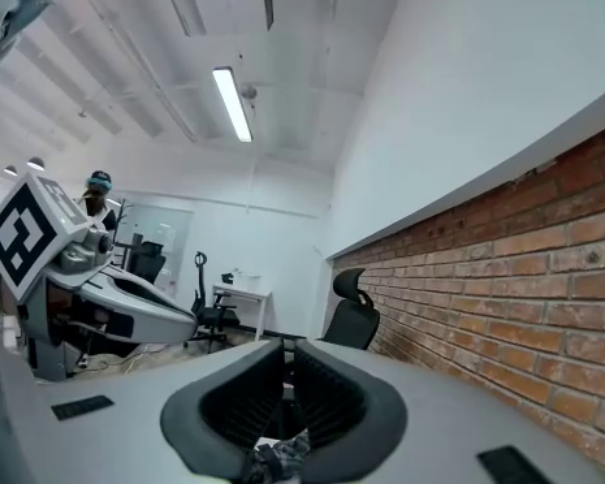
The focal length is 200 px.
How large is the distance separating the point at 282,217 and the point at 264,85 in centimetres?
207.6

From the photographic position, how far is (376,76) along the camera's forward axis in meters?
1.491

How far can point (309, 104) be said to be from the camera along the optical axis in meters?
2.362

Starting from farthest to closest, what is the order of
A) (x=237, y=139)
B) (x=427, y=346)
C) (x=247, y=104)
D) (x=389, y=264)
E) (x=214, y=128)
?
(x=237, y=139) > (x=214, y=128) > (x=247, y=104) > (x=389, y=264) > (x=427, y=346)

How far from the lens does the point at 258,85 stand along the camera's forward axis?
6.510 ft

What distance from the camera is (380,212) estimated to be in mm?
1201

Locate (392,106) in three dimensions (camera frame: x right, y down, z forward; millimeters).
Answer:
(630, -923, 1133)

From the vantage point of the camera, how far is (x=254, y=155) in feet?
11.684

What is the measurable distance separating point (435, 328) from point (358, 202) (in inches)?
50.67

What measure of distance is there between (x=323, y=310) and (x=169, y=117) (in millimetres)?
4649

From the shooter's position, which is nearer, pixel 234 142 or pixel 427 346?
pixel 427 346

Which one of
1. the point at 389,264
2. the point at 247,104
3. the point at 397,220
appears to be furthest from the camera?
the point at 247,104

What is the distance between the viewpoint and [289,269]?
10.894 ft

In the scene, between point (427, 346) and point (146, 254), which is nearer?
point (427, 346)

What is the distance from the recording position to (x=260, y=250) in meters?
3.333

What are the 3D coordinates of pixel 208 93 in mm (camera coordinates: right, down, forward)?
(-1382, -2267, 2337)

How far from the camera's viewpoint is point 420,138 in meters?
0.782

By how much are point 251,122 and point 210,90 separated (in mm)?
837

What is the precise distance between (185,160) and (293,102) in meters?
2.599

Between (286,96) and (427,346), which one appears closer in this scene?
(427,346)

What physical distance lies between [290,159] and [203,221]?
203.3 cm

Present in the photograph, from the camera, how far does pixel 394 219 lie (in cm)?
98.4

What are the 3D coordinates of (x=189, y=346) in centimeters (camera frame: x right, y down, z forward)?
(-141.4, 134.7, 209.3)
